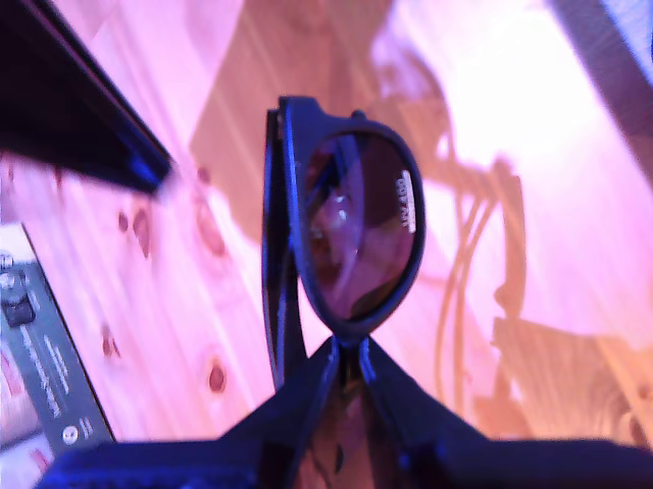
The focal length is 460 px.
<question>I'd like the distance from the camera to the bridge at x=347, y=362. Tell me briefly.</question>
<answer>Approximately 119 mm.</answer>
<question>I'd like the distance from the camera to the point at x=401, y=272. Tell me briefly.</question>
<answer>Approximately 127 mm.</answer>
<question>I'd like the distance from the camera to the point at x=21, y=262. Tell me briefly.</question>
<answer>Approximately 480 mm.</answer>
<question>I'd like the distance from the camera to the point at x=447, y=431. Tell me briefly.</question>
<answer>Approximately 81 mm.</answer>
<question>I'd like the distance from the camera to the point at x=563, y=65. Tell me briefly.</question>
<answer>Approximately 186 mm.</answer>
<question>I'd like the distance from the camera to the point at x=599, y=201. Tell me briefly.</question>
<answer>Approximately 187 mm.</answer>
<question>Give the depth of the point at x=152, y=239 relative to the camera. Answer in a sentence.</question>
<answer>The depth is 369 mm.</answer>
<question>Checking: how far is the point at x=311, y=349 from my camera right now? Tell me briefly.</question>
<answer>About 290 mm.</answer>
